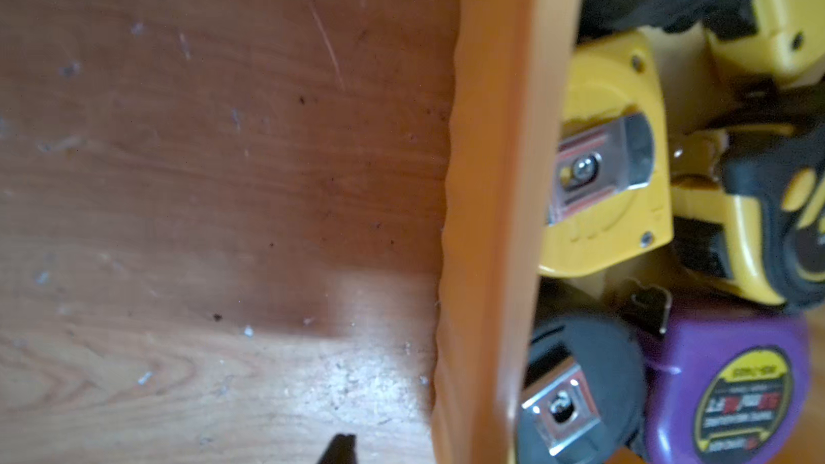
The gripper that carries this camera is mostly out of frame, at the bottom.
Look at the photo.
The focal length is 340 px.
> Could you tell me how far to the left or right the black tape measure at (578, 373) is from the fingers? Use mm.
50 mm right.
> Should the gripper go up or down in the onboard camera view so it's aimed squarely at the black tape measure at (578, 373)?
Up.
